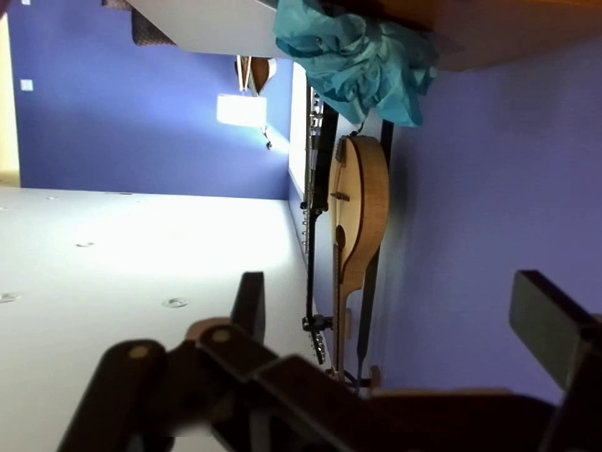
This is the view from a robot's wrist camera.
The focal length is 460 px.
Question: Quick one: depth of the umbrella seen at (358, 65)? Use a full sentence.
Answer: The umbrella seen at (358, 65) is at a depth of 375 millimetres.

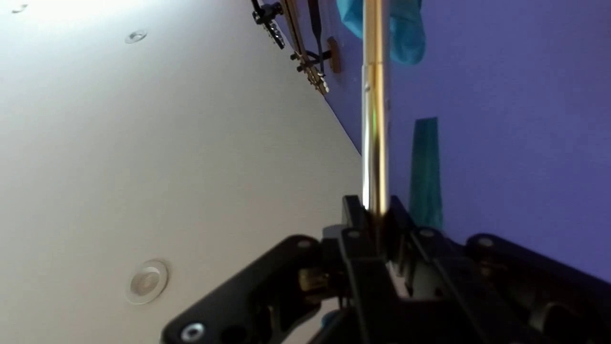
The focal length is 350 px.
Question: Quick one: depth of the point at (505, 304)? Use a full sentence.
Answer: The point at (505, 304) is at a depth of 82 millimetres.

